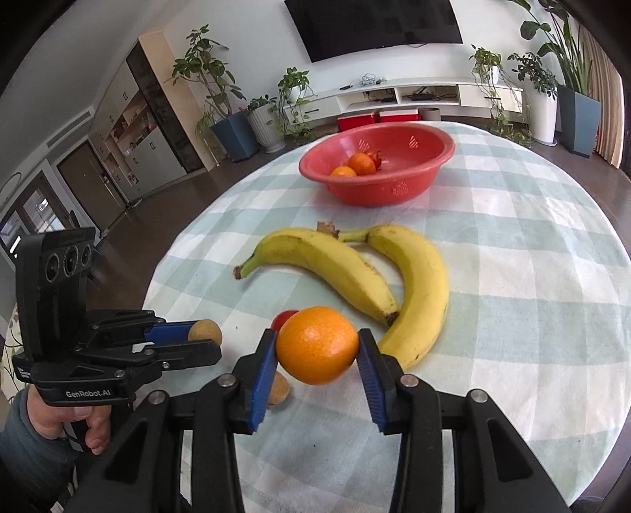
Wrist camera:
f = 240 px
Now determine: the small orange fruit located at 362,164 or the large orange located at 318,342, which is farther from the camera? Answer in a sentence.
Of the small orange fruit located at 362,164 and the large orange located at 318,342, the camera is farther from the small orange fruit.
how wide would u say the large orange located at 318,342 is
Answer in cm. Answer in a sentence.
The real-world width of the large orange located at 318,342 is close to 3.5 cm.
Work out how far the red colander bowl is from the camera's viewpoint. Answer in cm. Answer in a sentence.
The red colander bowl has a depth from the camera of 29.1 cm.
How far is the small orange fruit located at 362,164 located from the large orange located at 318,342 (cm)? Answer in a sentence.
Measured in 3D, the distance from the small orange fruit located at 362,164 to the large orange located at 318,342 is 26.0 cm.
